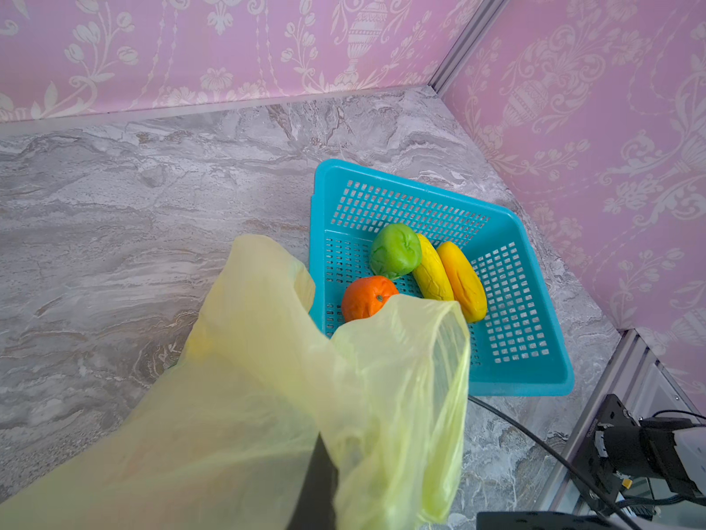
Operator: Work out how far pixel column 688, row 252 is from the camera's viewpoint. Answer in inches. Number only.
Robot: 23.4
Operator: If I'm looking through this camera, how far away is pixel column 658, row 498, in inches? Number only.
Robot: 19.4
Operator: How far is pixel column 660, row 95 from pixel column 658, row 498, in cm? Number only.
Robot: 63.1
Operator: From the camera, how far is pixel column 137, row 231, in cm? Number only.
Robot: 34.7
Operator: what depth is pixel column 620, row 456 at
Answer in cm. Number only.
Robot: 46.6
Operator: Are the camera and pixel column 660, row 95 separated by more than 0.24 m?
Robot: yep
